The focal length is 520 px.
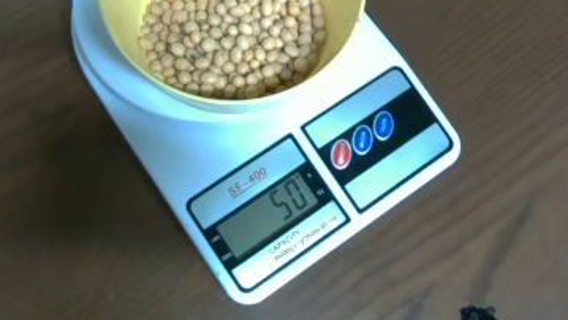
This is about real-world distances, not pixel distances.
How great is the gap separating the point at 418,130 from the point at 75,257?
199 mm

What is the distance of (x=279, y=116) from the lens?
0.277 m

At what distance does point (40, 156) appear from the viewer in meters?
0.279

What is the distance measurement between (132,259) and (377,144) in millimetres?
146

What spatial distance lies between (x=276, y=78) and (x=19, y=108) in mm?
153

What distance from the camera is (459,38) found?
0.331 m

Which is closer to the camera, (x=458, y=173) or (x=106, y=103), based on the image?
(x=106, y=103)

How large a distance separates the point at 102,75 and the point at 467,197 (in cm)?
21.2

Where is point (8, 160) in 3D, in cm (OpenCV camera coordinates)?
(-15.5, 0.0, 27.6)

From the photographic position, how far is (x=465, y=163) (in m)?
0.307

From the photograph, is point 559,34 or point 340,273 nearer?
point 340,273

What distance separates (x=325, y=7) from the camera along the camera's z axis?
265mm

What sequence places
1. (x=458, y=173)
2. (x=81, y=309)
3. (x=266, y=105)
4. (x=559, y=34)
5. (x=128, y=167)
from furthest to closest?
1. (x=559, y=34)
2. (x=458, y=173)
3. (x=128, y=167)
4. (x=81, y=309)
5. (x=266, y=105)

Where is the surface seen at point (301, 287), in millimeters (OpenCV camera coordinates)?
(9, 68, 276)

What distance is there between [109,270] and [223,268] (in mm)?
63

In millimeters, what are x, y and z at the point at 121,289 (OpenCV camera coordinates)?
(-86, 68, 264)

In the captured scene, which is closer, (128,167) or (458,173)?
(128,167)

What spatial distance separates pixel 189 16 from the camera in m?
0.261

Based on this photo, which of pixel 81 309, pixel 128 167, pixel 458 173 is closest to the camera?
pixel 81 309

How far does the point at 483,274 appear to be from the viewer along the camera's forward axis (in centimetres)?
29.0

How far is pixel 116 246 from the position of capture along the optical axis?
0.270 m

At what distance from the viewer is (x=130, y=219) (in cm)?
27.5

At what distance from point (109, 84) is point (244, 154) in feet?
0.257
